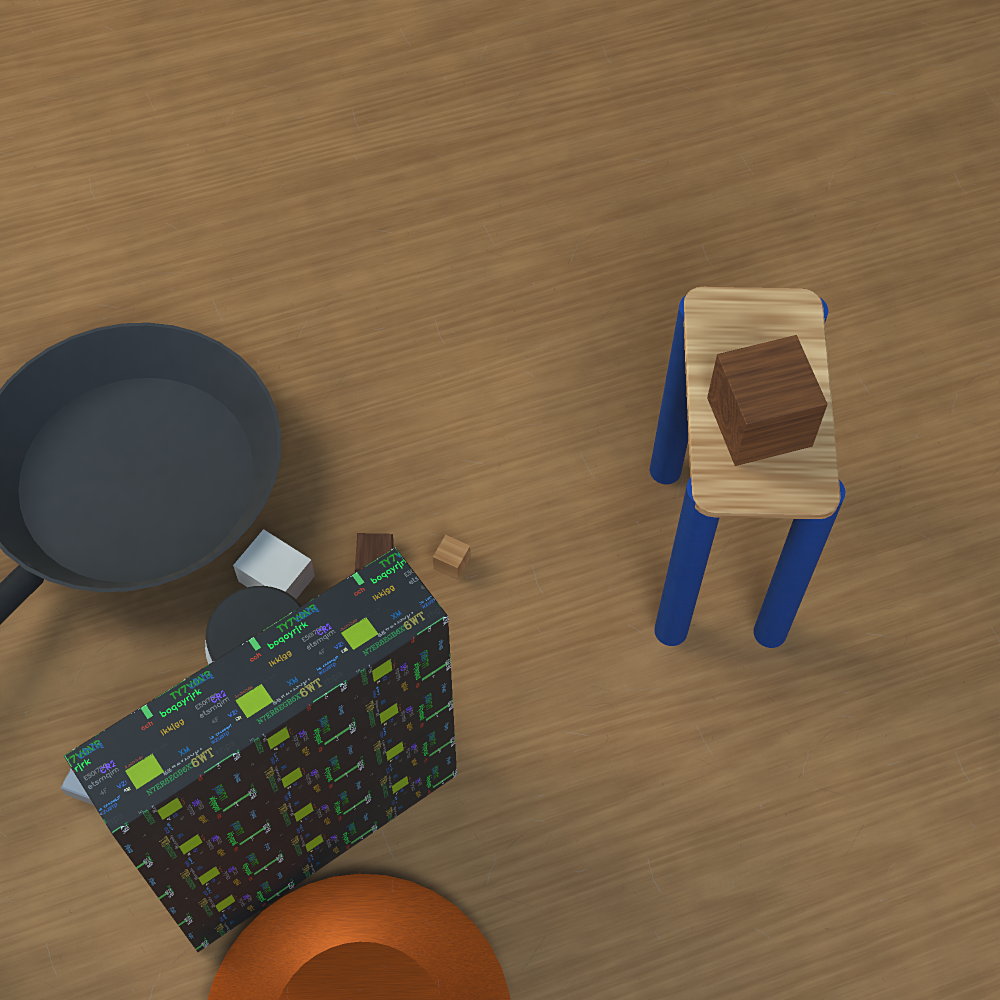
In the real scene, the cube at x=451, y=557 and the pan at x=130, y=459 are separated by 0.3 m, point to point.
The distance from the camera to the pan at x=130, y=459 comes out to 1.3 m.
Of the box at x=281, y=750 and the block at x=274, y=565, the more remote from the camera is the block.
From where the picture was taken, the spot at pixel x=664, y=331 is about 1.4 m away.
